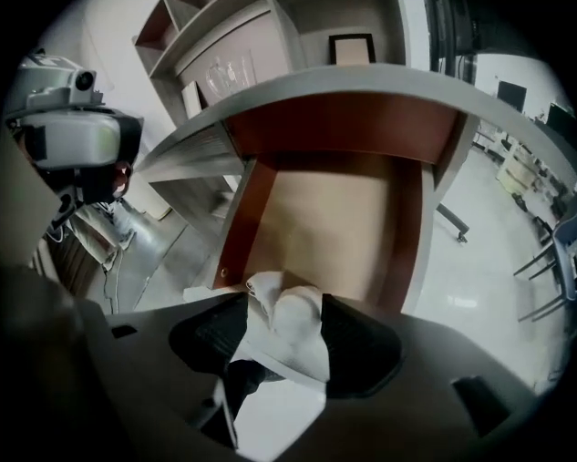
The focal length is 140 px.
Between the point at x=171, y=198 and the point at x=204, y=251, which is at greater depth? the point at x=204, y=251
Locate the open desk drawer and estimate the distance from the camera (centimetres). x=247, y=216, 21 cm
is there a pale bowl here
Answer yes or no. no
